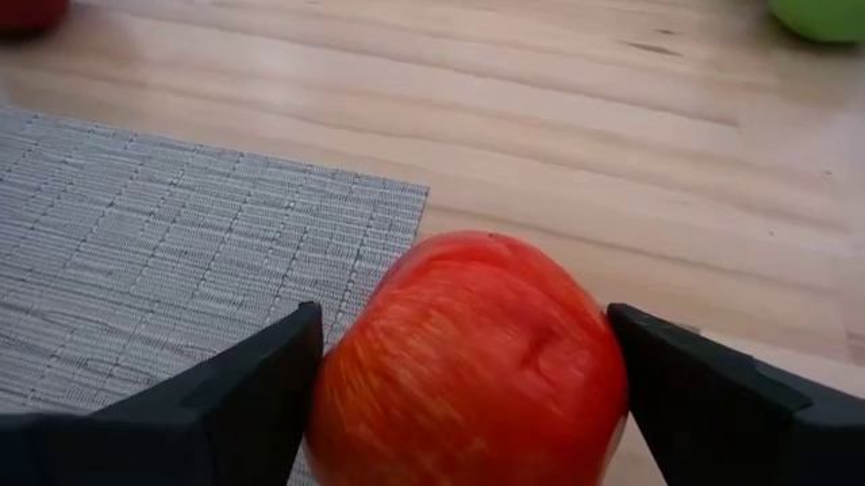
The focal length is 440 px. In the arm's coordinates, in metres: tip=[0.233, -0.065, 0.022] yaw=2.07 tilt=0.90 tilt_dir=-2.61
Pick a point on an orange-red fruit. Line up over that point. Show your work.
Orange-red fruit: pixel (469, 396)
Going straight down, the gripper lands at: (471, 320)
Gap right in the image: about -0.002 m
Gap up in the image: about -0.024 m
Image right, in the arm's axes = (cos(yaw), sin(yaw)) = (cos(2.07), sin(2.07)) = (-0.479, 0.878)
Image up, in the arm's axes = (-sin(yaw), cos(yaw)) = (-0.878, -0.479)
Move = gap right * image right + gap up * image up = -0.002 * (-0.479, 0.878) + (-0.024) * (-0.878, -0.479) = (0.022, 0.010) m
Target = tip + move = (0.233, -0.065) + (0.022, 0.010) = (0.255, -0.055) m
Length of the move = sqrt(0.022^2 + 0.010^2) = 0.024 m
Lined up before moving (within 0.02 m)? 0.024 >= 0.02, so no
